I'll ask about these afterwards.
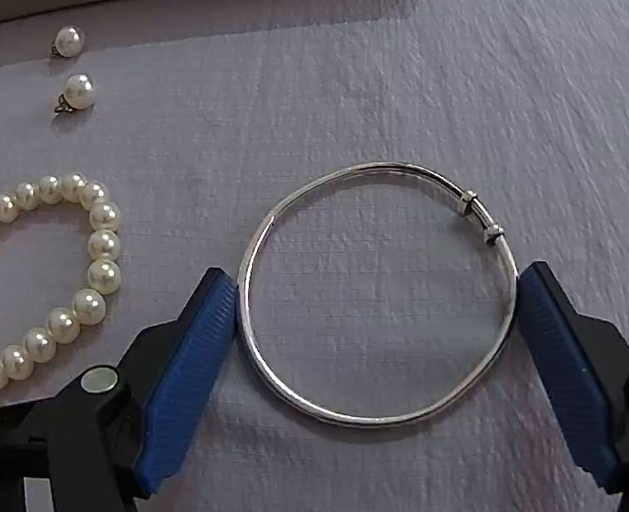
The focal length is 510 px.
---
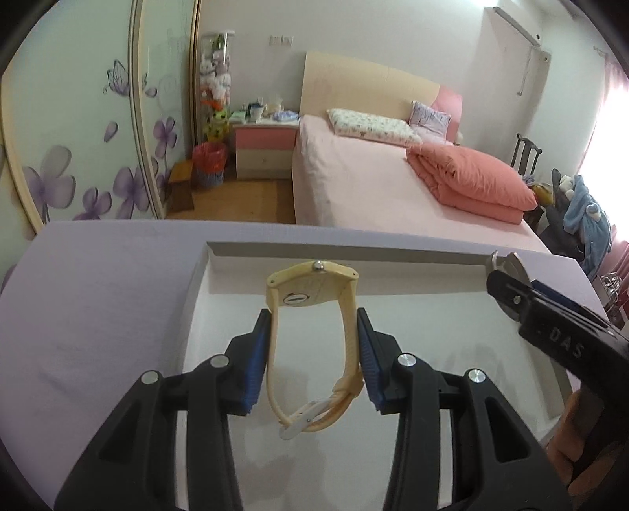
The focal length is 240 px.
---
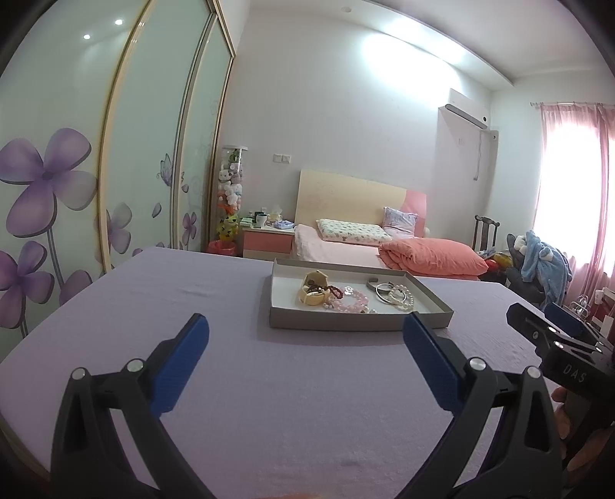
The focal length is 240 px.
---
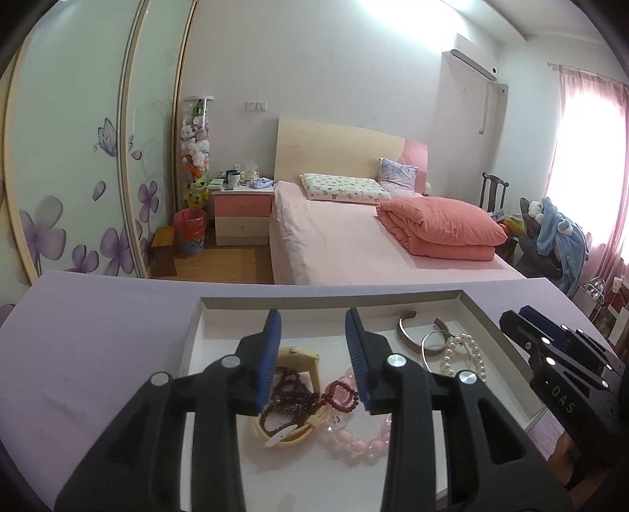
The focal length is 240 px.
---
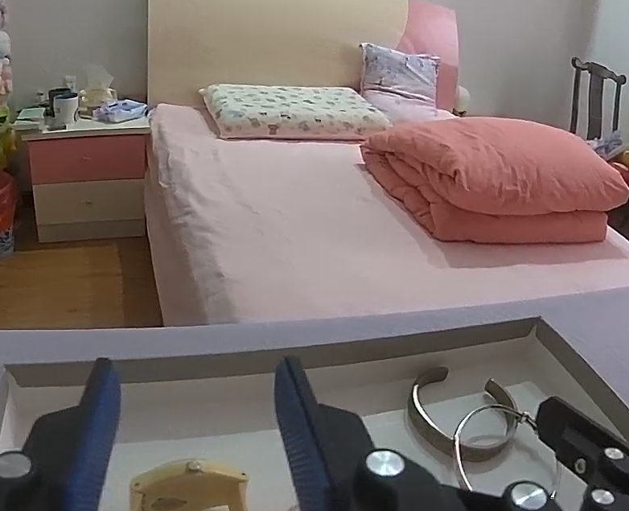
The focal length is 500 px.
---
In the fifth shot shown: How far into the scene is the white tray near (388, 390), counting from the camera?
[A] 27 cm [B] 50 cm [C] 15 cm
[A] 27 cm
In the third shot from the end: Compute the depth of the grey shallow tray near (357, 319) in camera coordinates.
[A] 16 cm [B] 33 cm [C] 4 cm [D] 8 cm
[B] 33 cm
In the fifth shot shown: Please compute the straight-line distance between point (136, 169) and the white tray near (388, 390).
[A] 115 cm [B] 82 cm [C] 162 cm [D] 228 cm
[C] 162 cm
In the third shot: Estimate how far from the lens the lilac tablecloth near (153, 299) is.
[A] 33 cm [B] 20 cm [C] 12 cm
[A] 33 cm
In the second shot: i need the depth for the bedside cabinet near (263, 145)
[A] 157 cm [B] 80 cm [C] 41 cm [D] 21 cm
[A] 157 cm
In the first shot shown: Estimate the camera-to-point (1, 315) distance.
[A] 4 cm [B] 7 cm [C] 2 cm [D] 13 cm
[D] 13 cm
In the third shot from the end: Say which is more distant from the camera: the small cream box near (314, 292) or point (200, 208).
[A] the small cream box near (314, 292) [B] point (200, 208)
[B] point (200, 208)
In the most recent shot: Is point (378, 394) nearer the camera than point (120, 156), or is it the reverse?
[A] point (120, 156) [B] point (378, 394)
[B] point (378, 394)
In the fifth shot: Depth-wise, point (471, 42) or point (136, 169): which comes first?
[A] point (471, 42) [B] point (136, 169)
[B] point (136, 169)
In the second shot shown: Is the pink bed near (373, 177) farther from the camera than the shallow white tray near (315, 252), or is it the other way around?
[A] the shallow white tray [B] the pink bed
[B] the pink bed
